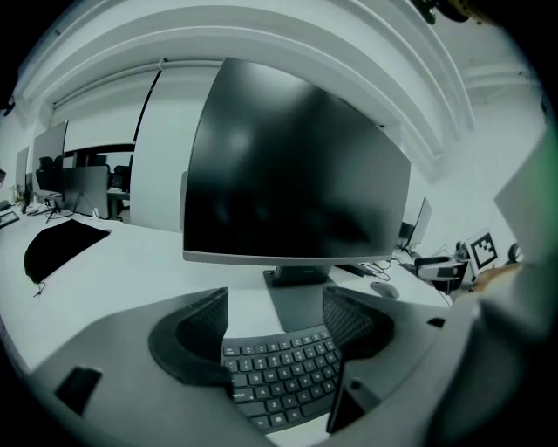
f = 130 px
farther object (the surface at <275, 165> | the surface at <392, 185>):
the surface at <392, 185>
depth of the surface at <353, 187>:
230 mm
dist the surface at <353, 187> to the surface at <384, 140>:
167 mm
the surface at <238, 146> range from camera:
156 mm
